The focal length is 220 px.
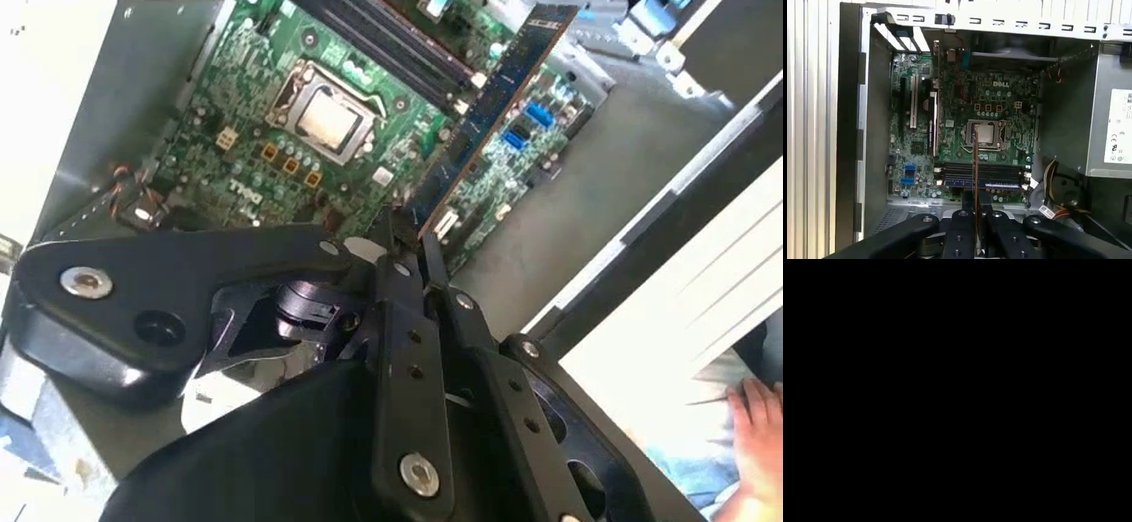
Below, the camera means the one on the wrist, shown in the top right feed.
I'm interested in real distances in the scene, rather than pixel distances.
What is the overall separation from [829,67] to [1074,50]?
1.245 feet

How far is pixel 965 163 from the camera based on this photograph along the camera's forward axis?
14.90 inches

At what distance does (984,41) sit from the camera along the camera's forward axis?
23.3cm

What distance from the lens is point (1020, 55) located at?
0.759ft

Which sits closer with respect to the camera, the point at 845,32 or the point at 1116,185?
the point at 845,32

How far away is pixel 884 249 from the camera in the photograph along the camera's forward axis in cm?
8.4

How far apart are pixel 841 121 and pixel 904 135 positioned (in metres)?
0.162

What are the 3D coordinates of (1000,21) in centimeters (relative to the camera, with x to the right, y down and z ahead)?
(3.9, -10.3, 21.1)

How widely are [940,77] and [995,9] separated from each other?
0.169m

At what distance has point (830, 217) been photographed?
399mm

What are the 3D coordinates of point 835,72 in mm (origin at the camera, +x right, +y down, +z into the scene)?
(-214, -98, 381)

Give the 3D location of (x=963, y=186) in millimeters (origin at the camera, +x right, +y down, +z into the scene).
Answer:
(7, 92, 359)

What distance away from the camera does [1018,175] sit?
1.242 feet

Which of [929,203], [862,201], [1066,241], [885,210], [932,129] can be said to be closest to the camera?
[1066,241]

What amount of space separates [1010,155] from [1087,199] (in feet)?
0.532

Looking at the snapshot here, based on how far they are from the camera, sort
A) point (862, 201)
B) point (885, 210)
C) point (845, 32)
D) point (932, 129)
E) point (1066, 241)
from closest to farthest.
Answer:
1. point (1066, 241)
2. point (845, 32)
3. point (862, 201)
4. point (932, 129)
5. point (885, 210)

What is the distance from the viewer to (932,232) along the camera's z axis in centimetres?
10.5

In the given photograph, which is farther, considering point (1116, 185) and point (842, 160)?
point (1116, 185)

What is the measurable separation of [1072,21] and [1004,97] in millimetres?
173

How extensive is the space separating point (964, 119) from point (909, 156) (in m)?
0.113

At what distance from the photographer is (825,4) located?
14.59 inches

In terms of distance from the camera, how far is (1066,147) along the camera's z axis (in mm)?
286

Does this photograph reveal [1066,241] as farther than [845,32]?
No
